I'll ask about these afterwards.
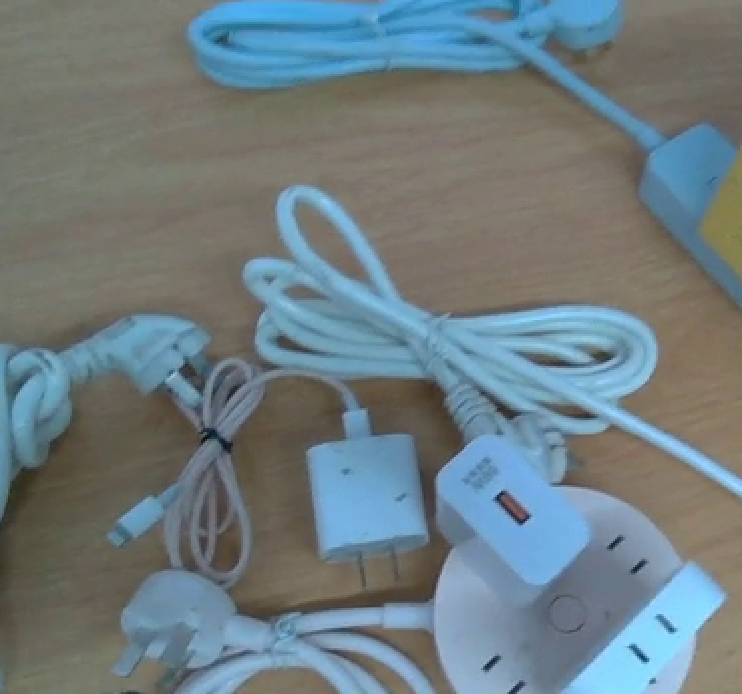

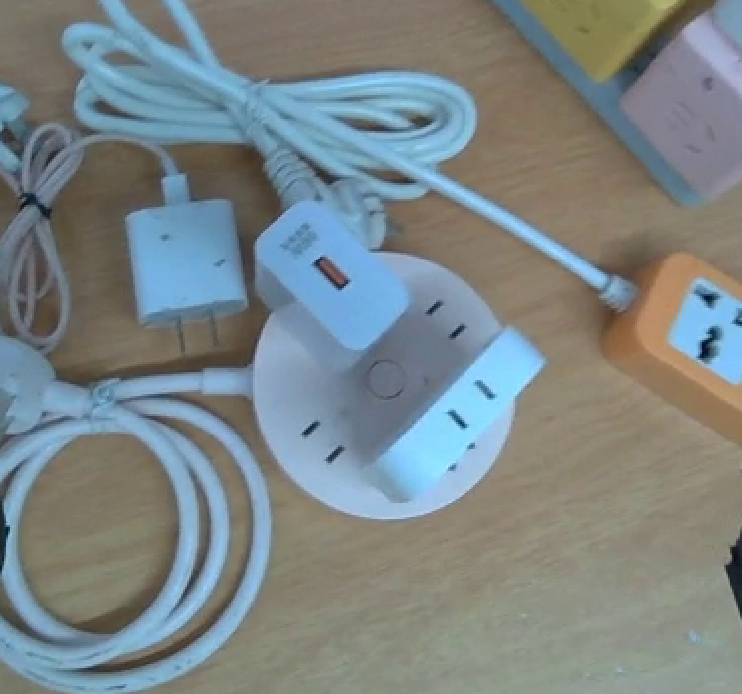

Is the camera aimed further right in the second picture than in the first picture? yes
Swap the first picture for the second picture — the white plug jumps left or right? left
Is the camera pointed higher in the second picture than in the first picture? no
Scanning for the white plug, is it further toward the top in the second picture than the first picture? yes
